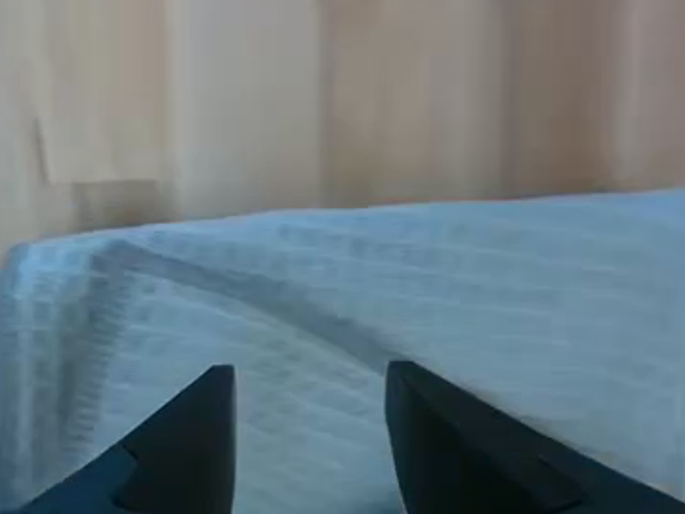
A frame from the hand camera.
### What's the depth to the surface at x=212, y=295? [inches] Tell me briefly.
Estimated at 6.8 inches.

### What's the depth to the surface at x=670, y=121? [inches] Tell me briefly.
Estimated at 7.8 inches.

### What's the depth to the surface at x=609, y=232? [inches] Tell me briefly.
Estimated at 7.4 inches.

### What's the depth to the surface at x=130, y=211? [inches] Tell me briefly.
Estimated at 7.0 inches.

### What's the depth to the surface at x=100, y=228? [inches] Tell me briefly.
Estimated at 7.0 inches.

